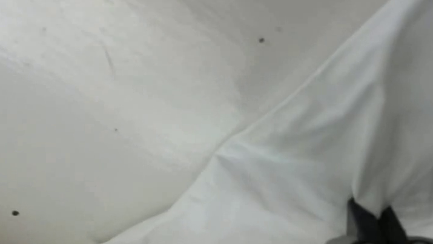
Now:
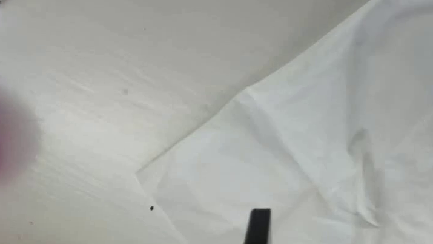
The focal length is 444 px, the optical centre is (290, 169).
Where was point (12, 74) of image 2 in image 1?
out of view
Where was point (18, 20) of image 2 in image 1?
out of view
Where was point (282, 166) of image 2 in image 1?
[240, 63]
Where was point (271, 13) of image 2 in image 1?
out of view
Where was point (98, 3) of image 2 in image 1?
out of view
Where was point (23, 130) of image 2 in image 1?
out of view
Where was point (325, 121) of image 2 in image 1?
out of view
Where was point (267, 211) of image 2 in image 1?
on the gripper
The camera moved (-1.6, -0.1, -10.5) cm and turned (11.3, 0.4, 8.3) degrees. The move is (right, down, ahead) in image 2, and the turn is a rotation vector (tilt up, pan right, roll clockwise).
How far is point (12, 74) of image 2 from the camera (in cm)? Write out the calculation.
In image 1: out of view, so can't triangulate
Depth by eye ≈ 23.2 cm
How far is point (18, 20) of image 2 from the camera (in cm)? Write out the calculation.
In image 1: out of view, so can't triangulate
Depth by eye ≈ 22.3 cm
